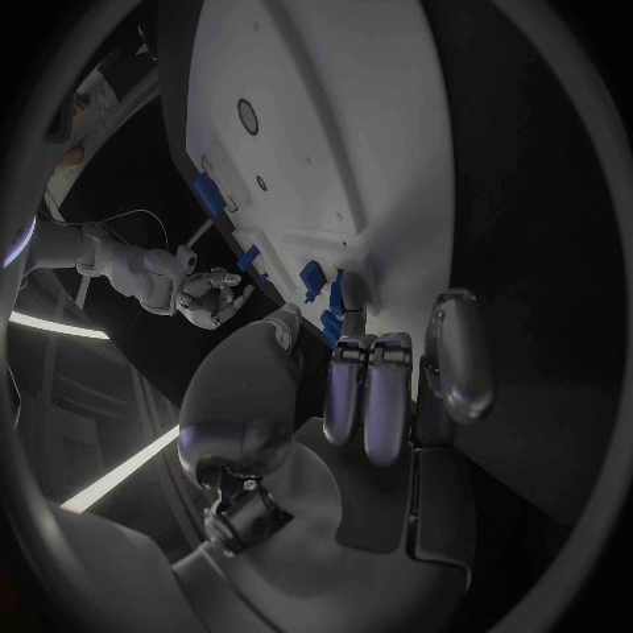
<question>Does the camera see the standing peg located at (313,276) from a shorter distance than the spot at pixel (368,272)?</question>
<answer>no</answer>
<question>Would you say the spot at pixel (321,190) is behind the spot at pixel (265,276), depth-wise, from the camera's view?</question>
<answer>no</answer>
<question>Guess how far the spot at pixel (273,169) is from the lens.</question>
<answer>Somewhere near 110 mm.</answer>
